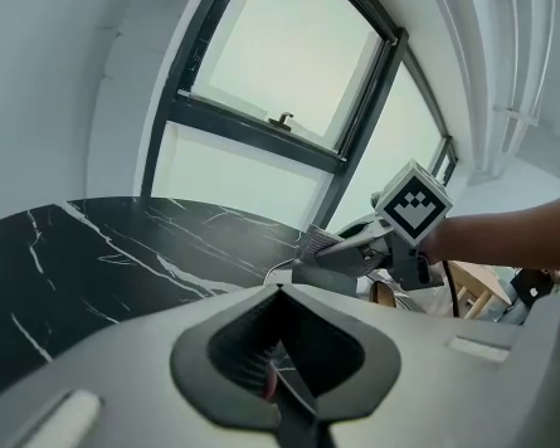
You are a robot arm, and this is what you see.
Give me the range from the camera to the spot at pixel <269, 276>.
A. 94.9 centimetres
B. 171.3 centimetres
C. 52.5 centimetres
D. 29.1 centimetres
D.
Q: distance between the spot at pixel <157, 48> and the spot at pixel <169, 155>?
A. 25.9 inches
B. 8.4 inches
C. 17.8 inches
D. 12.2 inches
C.
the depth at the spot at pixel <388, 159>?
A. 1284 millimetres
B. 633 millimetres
A.
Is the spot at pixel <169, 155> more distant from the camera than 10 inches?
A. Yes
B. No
A.
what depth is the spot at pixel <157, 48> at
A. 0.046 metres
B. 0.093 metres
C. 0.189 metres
C.
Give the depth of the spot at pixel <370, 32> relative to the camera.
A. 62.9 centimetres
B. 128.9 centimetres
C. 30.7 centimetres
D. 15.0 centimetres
A.
